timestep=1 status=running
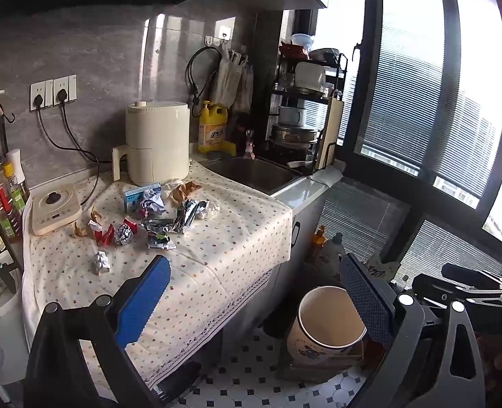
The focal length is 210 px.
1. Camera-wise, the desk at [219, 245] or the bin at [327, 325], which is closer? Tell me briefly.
The desk is in front.
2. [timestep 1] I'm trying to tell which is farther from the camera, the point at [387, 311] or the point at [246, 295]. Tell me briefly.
Looks like the point at [246, 295].
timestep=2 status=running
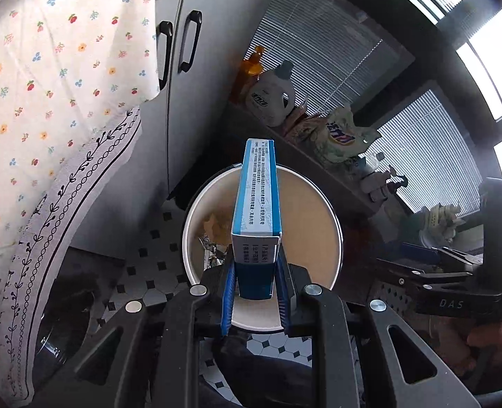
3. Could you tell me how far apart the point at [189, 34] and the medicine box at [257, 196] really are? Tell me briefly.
Somewhere around 30.5cm.
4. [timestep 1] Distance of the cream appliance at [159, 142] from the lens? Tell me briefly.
About 56.9cm from the camera.
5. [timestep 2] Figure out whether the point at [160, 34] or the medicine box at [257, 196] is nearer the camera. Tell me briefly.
The medicine box at [257, 196] is closer.
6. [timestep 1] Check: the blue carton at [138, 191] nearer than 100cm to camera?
Yep
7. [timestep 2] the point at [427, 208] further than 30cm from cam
Yep
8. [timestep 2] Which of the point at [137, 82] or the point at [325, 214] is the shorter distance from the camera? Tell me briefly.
the point at [137, 82]
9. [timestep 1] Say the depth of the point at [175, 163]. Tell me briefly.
Roughly 64.3cm from the viewpoint.
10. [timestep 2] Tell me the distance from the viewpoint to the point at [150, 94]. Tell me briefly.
It's 20.0cm away.
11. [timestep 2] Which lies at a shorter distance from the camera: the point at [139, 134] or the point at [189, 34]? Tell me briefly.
The point at [189, 34] is closer.
